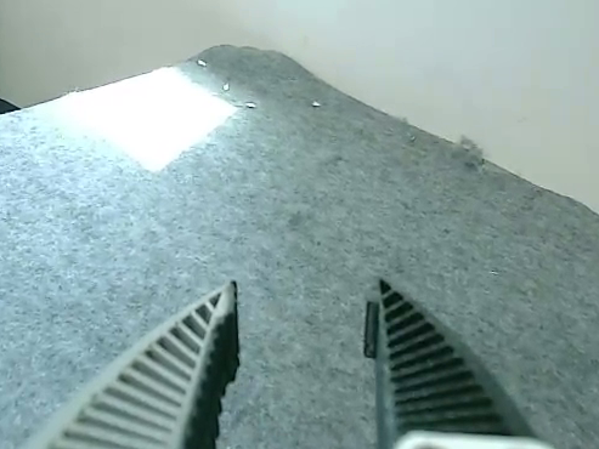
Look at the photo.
how far away is the pale wall at pixel (x=456, y=21) from the camera in this shot
In cm, please. A rough figure will do. Return JSON.
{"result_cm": 47}
The point at (x=557, y=145) vs the point at (x=453, y=357), which is nearer the lens? Return JSON.
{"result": "point at (x=453, y=357)"}
Please estimate how far the pale wall at pixel (x=456, y=21) lies from the point at (x=191, y=64). In cm, please. A rough figure will do. Return JSON.
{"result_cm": 27}
How far does the camera sit from the point at (x=142, y=437) in cm? A rough figure will do. Return JSON.
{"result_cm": 8}
What's the camera depth reading for the point at (x=524, y=317) in cm? A rough figure will do. Return JSON.
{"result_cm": 35}
From where this photo was taken, how far away is the point at (x=543, y=219) in cm? A rough figure will do. Return JSON.
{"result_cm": 44}
